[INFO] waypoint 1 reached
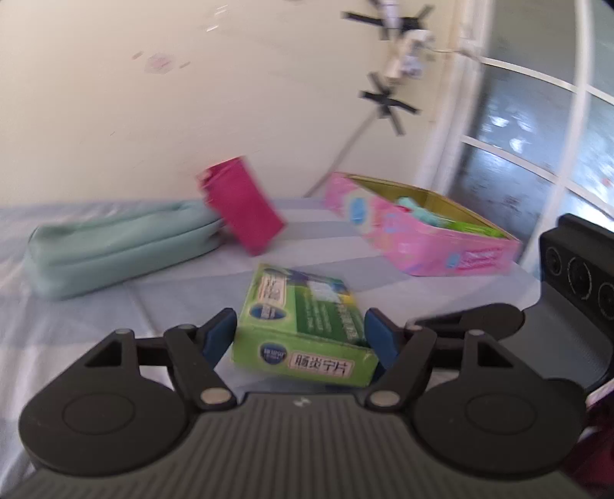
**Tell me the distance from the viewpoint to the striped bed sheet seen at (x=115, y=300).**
19.2 centimetres.

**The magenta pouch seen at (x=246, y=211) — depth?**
28.4 centimetres.

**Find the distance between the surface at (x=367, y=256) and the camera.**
37.4 centimetres.

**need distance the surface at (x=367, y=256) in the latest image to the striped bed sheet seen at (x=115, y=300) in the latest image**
30.0 centimetres.

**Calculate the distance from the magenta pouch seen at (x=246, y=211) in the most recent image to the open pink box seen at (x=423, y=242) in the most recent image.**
21.2 centimetres.

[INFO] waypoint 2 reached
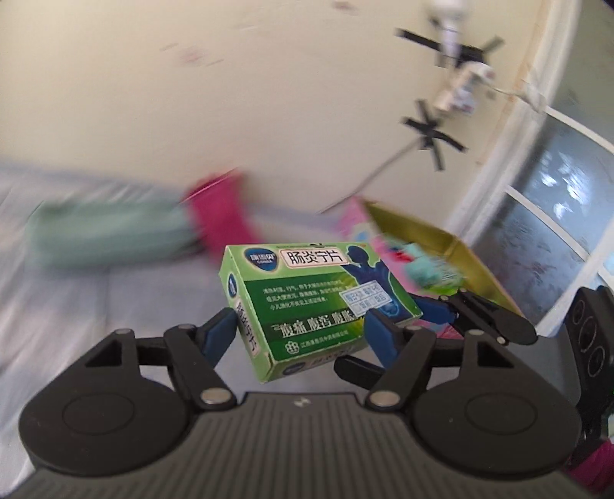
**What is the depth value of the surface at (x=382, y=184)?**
58.8 centimetres.

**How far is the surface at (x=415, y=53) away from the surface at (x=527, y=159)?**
44.1 centimetres.

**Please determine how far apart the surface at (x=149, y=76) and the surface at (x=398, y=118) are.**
45.2 centimetres.

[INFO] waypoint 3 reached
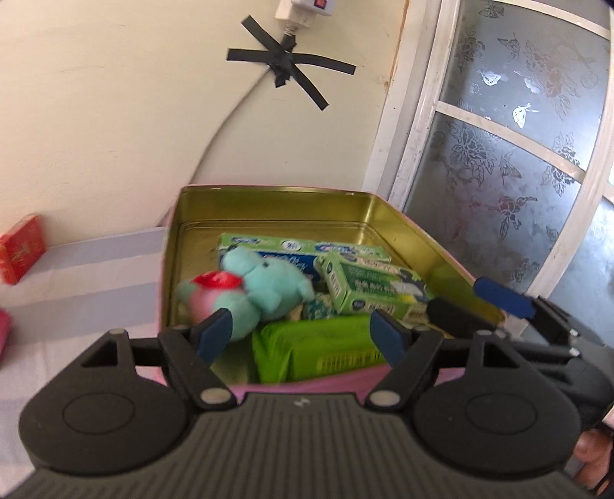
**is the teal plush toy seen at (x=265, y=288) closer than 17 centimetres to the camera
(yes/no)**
No.

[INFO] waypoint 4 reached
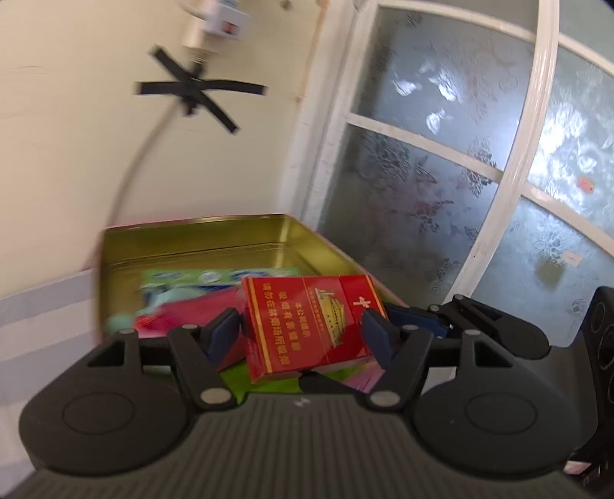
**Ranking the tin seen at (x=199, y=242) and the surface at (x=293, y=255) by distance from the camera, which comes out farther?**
The surface at (x=293, y=255).

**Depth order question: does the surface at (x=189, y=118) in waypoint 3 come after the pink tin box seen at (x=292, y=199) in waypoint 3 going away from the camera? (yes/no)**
No.

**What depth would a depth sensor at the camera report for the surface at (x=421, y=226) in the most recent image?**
49.0 centimetres.

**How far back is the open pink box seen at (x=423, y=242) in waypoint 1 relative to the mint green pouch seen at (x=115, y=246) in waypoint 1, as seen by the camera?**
12.8 centimetres.

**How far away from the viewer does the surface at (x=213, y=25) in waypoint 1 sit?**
32.3 centimetres.

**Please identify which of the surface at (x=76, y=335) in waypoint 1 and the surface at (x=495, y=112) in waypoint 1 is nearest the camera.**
The surface at (x=76, y=335) in waypoint 1.

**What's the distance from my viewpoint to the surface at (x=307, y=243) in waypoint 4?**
44.0 centimetres.

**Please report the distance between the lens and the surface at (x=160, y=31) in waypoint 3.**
24.0 centimetres.

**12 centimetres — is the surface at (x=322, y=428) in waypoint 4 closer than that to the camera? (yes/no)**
Yes.

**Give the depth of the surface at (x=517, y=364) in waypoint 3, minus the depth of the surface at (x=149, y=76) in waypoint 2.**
-26.5 centimetres.

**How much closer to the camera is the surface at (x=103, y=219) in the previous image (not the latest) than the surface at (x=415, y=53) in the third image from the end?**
9.2 centimetres.

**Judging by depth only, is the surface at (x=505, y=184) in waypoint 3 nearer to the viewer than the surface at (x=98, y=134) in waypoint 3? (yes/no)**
No.

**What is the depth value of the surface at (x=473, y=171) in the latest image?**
40.3 centimetres.

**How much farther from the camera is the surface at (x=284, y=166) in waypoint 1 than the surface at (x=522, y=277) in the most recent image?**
16.1 centimetres.

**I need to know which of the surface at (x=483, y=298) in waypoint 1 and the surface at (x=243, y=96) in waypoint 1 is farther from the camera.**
The surface at (x=243, y=96) in waypoint 1.

